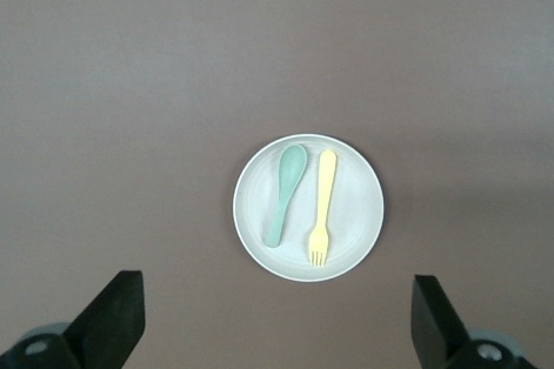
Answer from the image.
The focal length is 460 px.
(1) Gripper aimed at the spoon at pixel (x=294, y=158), within 0.04m?
A. No
B. Yes
Solution: B. Yes
(2) So is the fork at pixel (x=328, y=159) left of the fingers, or right of them?
A. left
B. right
Solution: B. right
(3) Where along the depth axis is the fork, counting from the camera?
A. 0.35m
B. 0.61m
Solution: B. 0.61m
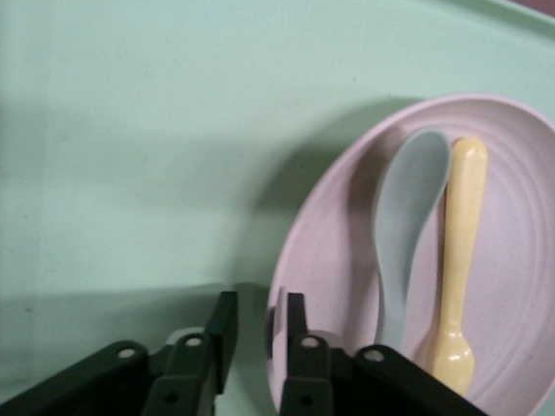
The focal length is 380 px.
(4) So is the plate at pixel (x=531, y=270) left of the fingers, or right of them?
A. right
B. left
Solution: A. right
(5) Where along the depth axis is the spoon at pixel (x=414, y=178), counting from the camera?
A. 0.05m
B. 0.17m
C. 0.30m
D. 0.10m
Solution: B. 0.17m
